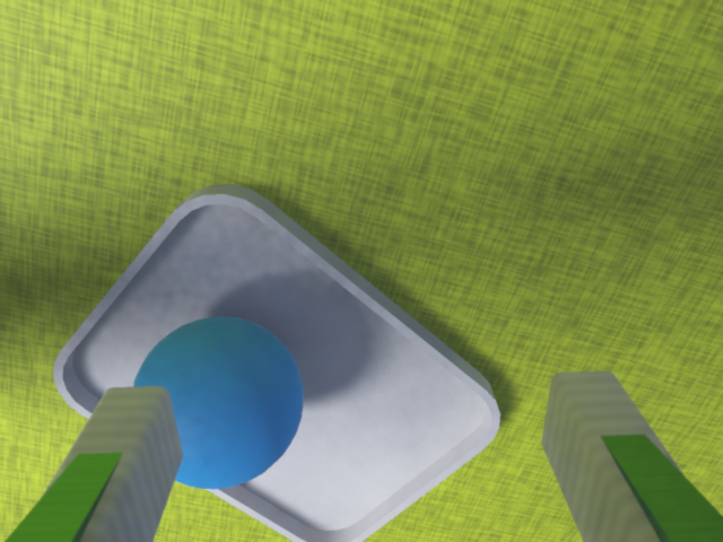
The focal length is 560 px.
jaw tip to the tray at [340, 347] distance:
0.130 m.
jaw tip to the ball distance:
0.088 m.
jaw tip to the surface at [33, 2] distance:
0.166 m.
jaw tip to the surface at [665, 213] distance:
0.161 m.
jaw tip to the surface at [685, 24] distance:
0.165 m.
